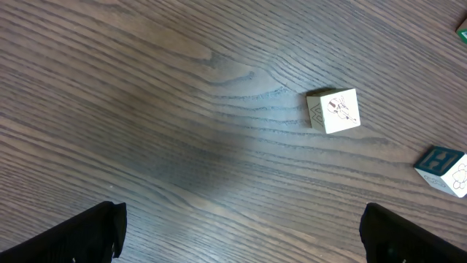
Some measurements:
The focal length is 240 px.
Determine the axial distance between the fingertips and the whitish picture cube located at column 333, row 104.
108 mm.
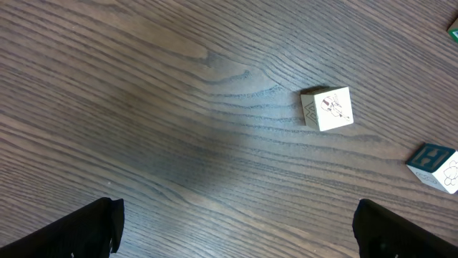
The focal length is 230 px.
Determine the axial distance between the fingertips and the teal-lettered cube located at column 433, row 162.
110 mm.
